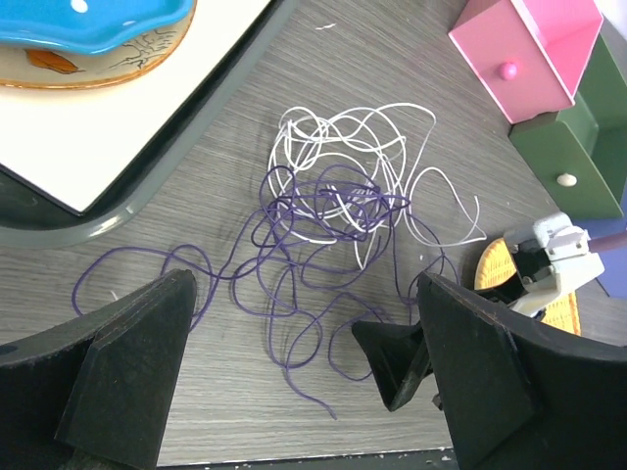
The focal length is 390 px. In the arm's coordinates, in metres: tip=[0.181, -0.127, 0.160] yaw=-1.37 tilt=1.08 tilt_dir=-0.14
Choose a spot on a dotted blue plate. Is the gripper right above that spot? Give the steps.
Dotted blue plate: at (81, 26)
Going straight down, the gripper lands at: (198, 280)
Gap right in the image ≈ -0.081 m
Gap up in the image ≈ 0.125 m
Image right, in the arm's axes = (cos(yaw), sin(yaw)) = (cos(-1.37), sin(-1.37)) = (0.199, -0.980)
Image up, in the arm's axes = (-sin(yaw), cos(yaw)) = (0.980, 0.199)
Move = gap right * image right + gap up * image up = -0.081 * (0.199, -0.980) + 0.125 * (0.980, 0.199) = (0.106, 0.104) m
New position = tip + move = (0.181, -0.127) + (0.106, 0.104) = (0.287, -0.023) m
Distance to move = sqrt(0.106^2 + 0.104^2) = 0.148 m
Lined up (within 0.02 m)? 0.148 >= 0.02, so no
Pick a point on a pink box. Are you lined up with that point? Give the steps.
Pink box: at (527, 48)
Going straight down, the gripper lands at: (198, 280)
Gap right in the image ≈ 0.320 m
Gap up in the image ≈ 0.244 m
Image right, in the arm's axes = (cos(yaw), sin(yaw)) = (cos(-1.37), sin(-1.37)) = (0.199, -0.980)
Image up, in the arm's axes = (-sin(yaw), cos(yaw)) = (0.980, 0.199)
Move = gap right * image right + gap up * image up = 0.320 * (0.199, -0.980) + 0.244 * (0.980, 0.199) = (0.303, -0.265) m
New position = tip + move = (0.181, -0.127) + (0.303, -0.265) = (0.484, -0.392) m
Distance to move = sqrt(0.303^2 + (-0.265)^2) = 0.403 m
Lined up (within 0.02 m)? 0.403 >= 0.02, so no
